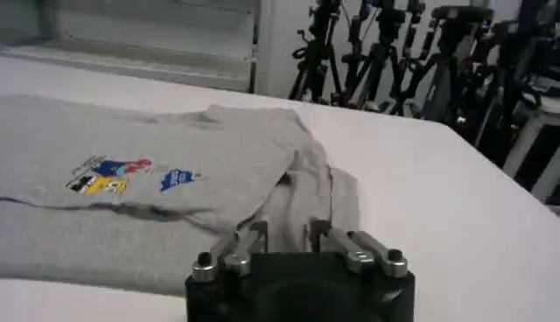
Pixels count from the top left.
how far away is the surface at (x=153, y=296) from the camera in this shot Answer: 217 mm
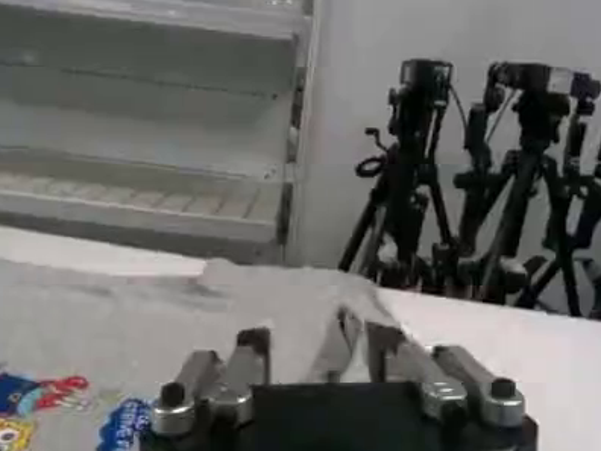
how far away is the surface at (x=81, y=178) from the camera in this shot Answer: 1117 mm
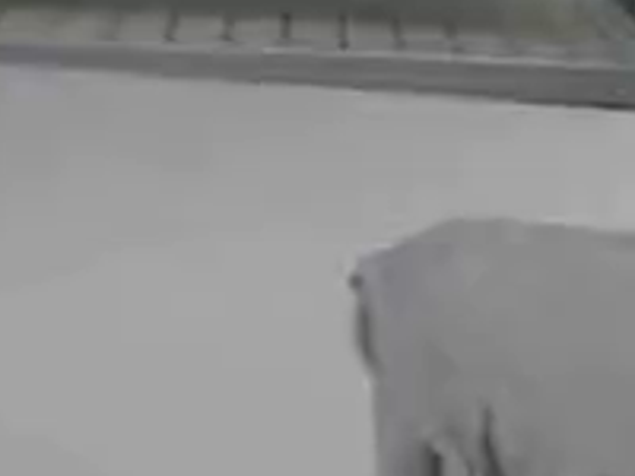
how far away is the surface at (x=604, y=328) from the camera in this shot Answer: 411 mm
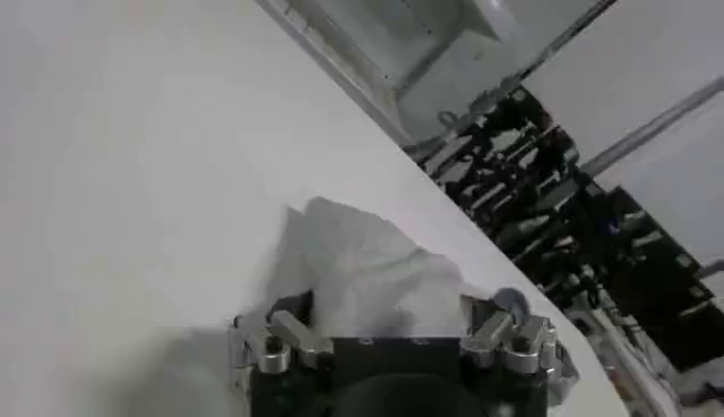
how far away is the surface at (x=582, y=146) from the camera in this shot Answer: 1782 mm
